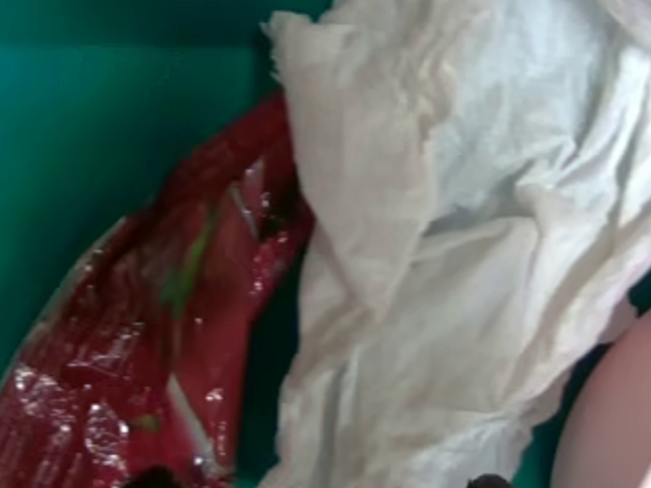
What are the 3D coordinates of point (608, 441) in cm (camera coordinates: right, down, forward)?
(4.6, 3.2, 10.7)

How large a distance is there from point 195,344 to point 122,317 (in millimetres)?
14

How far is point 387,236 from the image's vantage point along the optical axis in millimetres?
101

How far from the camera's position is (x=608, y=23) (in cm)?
10.6

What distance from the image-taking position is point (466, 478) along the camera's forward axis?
4.16 inches

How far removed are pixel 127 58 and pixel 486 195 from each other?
0.240 feet

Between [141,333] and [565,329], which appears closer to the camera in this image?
[565,329]

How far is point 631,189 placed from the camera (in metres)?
0.104

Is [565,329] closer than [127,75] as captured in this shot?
Yes

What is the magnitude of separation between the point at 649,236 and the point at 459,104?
35mm

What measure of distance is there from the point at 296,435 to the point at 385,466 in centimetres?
1.5

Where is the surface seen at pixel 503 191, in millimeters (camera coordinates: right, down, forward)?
(27, -8, 102)

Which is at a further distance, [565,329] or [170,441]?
[170,441]

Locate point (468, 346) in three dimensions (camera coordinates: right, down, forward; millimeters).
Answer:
(21, 15, 99)

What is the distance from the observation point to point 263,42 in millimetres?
129

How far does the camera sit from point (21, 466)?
0.379 feet

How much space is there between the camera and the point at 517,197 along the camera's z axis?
0.329ft

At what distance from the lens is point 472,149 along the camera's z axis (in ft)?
0.342

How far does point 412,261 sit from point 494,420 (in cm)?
2.7

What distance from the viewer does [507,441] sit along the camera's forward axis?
102mm

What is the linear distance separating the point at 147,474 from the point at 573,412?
8.2 cm
